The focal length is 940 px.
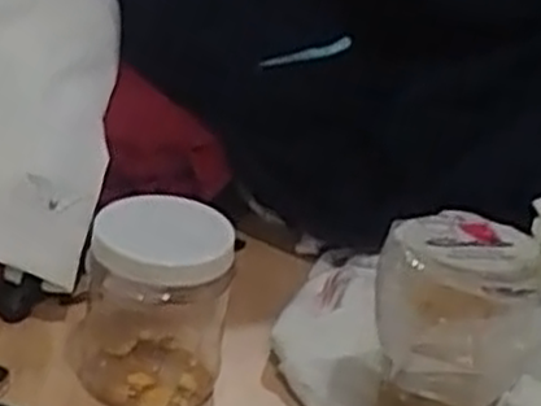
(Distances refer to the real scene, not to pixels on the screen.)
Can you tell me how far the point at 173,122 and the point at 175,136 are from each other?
1.5cm

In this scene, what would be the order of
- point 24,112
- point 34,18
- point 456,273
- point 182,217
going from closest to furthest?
point 456,273
point 182,217
point 24,112
point 34,18

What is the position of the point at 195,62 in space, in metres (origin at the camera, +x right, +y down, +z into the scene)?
(-0.074, -0.136, 0.927)

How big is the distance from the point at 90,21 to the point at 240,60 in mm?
141

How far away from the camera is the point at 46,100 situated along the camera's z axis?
714 mm

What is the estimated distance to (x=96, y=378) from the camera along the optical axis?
2.121ft

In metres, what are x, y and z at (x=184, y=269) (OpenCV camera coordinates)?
(-0.052, 0.040, 0.570)

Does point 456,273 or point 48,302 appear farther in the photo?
point 48,302

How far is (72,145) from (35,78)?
0.228ft

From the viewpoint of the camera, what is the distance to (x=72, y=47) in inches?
31.17

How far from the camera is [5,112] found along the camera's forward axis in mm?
680

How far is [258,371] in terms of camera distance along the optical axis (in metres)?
0.695

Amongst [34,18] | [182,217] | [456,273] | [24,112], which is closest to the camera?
[456,273]

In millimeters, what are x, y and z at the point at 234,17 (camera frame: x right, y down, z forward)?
(-33, -165, 851)

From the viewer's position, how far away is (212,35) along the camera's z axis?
35.20 inches

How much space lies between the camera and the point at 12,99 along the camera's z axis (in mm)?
689

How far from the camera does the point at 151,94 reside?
2.653 feet

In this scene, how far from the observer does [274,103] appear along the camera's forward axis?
0.879 metres

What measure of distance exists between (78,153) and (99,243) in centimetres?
13.6

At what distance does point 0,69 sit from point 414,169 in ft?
1.141

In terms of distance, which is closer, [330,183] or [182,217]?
[182,217]

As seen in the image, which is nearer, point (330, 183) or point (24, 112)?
point (24, 112)

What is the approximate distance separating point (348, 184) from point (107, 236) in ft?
0.977
